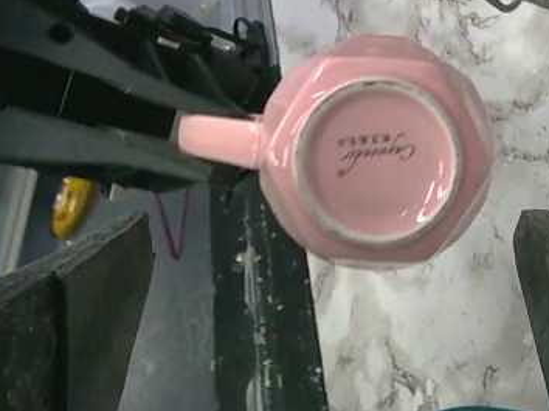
Prompt: Once the photo is flipped top to bottom, which side of the frame holds the pink mug, right or left?
a. left
b. right
Response: b. right

Prompt: If the camera photo were rotated 360 degrees, which side of the pink mug would the handle appear on: left or right?
a. right
b. left
Response: b. left

